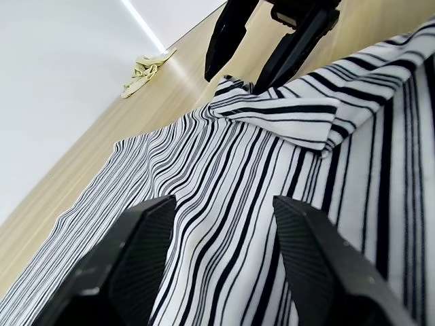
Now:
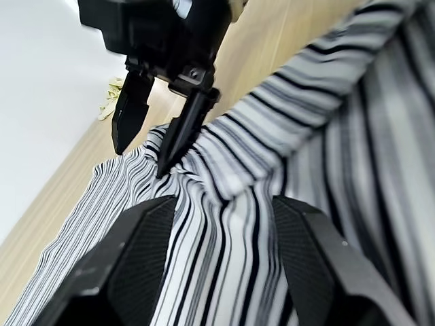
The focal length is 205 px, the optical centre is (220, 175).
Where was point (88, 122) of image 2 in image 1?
[109, 98]
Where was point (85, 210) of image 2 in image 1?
[103, 183]
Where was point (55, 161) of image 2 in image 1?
[74, 133]
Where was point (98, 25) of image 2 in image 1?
out of view
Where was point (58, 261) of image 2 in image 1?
[73, 229]
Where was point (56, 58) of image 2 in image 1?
[85, 29]
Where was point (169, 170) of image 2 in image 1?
moved
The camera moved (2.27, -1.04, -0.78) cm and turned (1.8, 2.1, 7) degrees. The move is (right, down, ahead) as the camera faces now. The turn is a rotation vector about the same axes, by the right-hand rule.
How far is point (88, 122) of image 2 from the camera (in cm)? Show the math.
In image 1: (109, 98)
Lens distortion: small
Corrected for the turn = (109, 98) rotated by (-1.8, -2.1, -7) degrees = (92, 118)
Parallax in x = 92 - 88 = 4 px, too small to triangulate
Depth: about 75.0 cm
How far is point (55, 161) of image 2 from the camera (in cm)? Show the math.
In image 1: (74, 133)
Lens distortion: small
Corrected for the turn = (74, 133) rotated by (-1.8, -2.1, -7) degrees = (59, 158)
Parallax in x = 59 - 55 = 4 px, too small to triangulate
Depth: about 66.7 cm
